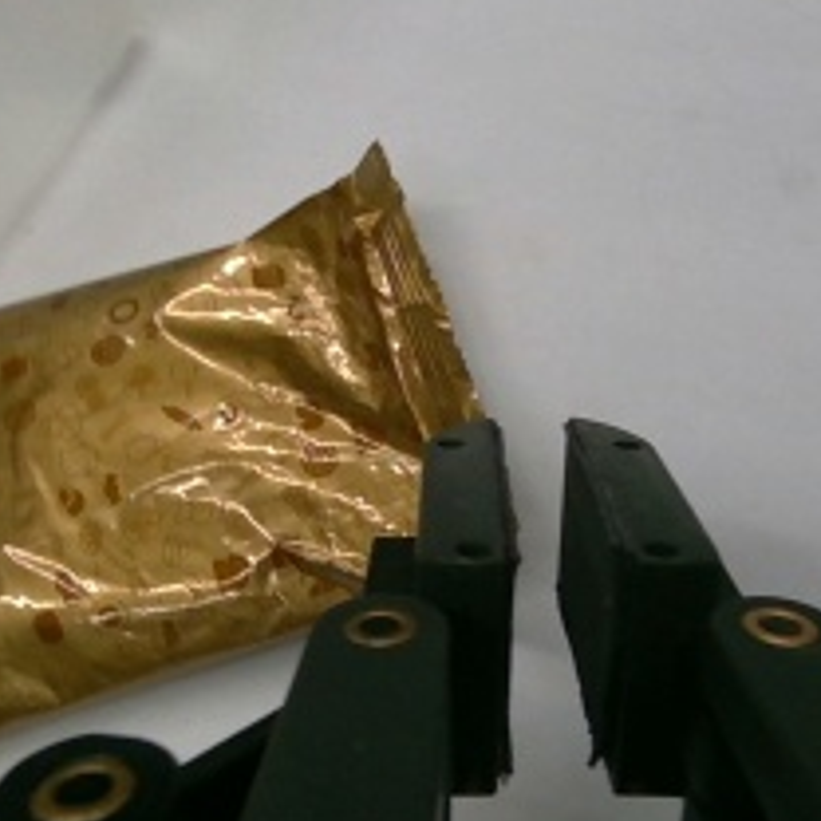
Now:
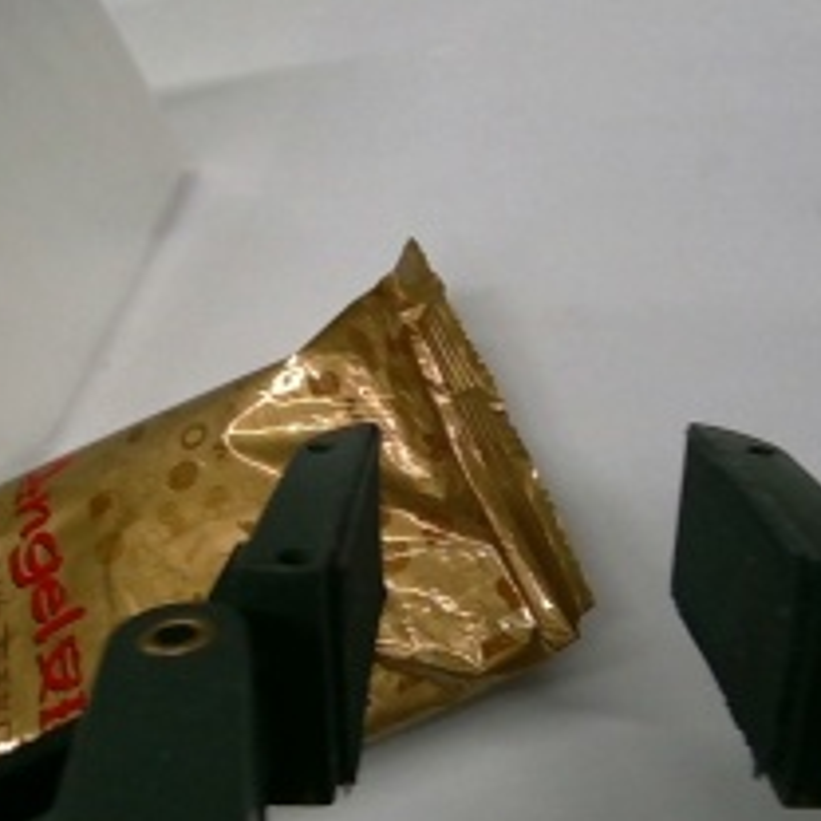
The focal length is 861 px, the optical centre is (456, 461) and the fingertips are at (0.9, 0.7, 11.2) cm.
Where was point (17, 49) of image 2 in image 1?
out of view
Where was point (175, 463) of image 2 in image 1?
[100, 337]
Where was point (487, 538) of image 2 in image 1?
[419, 454]
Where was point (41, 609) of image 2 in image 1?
out of view
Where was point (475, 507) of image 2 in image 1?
[409, 422]
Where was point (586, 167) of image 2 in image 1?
[561, 99]
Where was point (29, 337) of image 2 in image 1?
out of view
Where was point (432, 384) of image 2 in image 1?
[379, 294]
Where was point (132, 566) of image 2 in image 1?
[42, 437]
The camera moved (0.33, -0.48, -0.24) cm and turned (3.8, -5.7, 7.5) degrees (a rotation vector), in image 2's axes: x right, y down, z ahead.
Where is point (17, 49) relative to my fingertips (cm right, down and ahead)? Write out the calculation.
Same point in image 1: out of view, so can't triangulate
Depth by eye ≈ 20.1 cm
Right of the camera = (x - centre x) × depth / focal length = (17 - 456) × 20.1 / 861 = -10.2 cm
Down from the camera = (y - centre y) × depth / focal length = (49 - 461) × 20.1 / 861 = -9.6 cm
Offset = (right, down, depth) - fingertips = (-10.2, -9.6, 20.1) - (0.9, 0.7, 11.2) = (-11.1, -10.3, 8.9) cm
Is that point where the fingertips would close? no
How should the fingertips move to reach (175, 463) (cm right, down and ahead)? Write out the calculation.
Same point in image 1: (100, 337)
Lens distortion: small
Without the rotation = (100, 337) rotated by (-3.8, 5.7, -7.5) degrees = (189, 438)
Disparity in y = 438 - 463 = -25 px
Pixels from centre = 438 - 461 = -23 px
Depth = (focal length × move down - pixels from centre × move ahead) / disparity = (861 × (-0.48) - (-23) × (-0.24)) / (-25) = (-413.28 - 5.52) / (-25) = -418.8 / (-25) = 16.8 cm
Right of the camera = (x - centre x) × depth / focal length = (175 - 456) × 16.8 / 861 = -5.5 cm
Down from the camera = (y - centre y) × depth / focal length = (463 - 461) × 16.8 / 861 = 0.0 cm
Offset = (right, down, depth) - fingertips = (-5.5, 0.0, 16.8) - (0.9, 0.7, 11.2) = (-6.4, -0.7, 5.6) cm
Is that point where the fingertips would close? no
